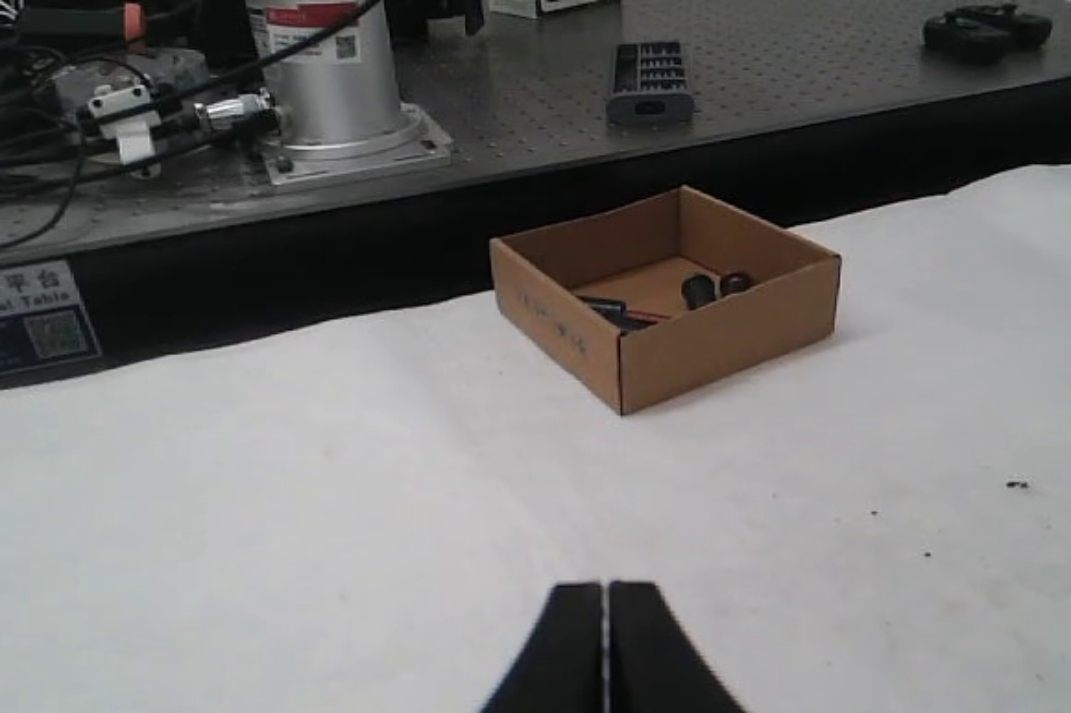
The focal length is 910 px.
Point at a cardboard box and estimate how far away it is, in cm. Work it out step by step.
Pixel: (721, 340)
Edges: (527, 336), (833, 251)
Apparent size = √((833 − 527)² + (336 − 251)²) = 318 px
Real size ≈ 18.2 cm
Depth = focal length × real size / apparent size = 910 × 18.2 / 318 = 52.1 cm
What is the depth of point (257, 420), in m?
0.49
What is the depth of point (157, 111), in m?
0.65
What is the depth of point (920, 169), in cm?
75.9
